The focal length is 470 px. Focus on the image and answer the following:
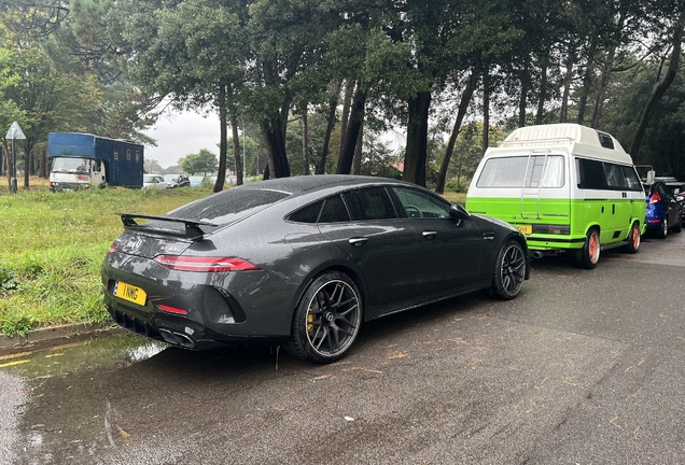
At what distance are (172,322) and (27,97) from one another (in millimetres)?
28532

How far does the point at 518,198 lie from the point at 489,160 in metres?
0.99

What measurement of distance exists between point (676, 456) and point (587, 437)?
1.41ft

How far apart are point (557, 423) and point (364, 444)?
3.99 feet

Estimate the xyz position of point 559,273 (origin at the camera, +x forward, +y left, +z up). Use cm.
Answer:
(766, -356, -68)

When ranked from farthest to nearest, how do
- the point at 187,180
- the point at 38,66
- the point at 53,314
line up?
the point at 187,180 → the point at 38,66 → the point at 53,314

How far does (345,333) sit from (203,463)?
5.58ft

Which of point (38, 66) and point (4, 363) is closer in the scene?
point (4, 363)

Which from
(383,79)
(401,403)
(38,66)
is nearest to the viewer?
(401,403)

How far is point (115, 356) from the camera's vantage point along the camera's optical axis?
4.05 meters

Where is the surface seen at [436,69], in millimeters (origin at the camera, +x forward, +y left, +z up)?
(14547, -2936, 5083)

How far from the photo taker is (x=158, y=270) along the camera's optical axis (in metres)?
3.35

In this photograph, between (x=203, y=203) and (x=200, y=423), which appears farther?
(x=203, y=203)

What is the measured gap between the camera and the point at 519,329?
470 centimetres

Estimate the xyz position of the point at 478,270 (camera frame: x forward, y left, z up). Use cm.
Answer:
(533, -156, -44)

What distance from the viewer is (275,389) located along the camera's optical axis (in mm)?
3395

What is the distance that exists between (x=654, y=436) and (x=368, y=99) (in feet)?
52.1

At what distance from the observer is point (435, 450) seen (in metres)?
2.61

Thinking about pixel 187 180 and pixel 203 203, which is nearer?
pixel 203 203

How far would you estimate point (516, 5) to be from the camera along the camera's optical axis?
1491cm

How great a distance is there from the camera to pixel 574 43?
17.2 m

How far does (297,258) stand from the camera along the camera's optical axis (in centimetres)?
357

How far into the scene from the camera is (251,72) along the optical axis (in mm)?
16859
